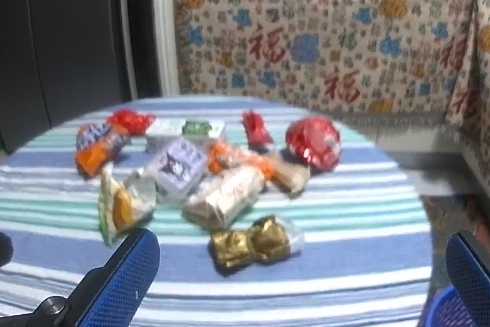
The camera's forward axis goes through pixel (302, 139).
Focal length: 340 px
Using the camera axes x right, y down, z forward, what are the x, y, z coordinates of the red wrapper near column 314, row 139 in cm? -> (2.6, 0.3, 47.8)
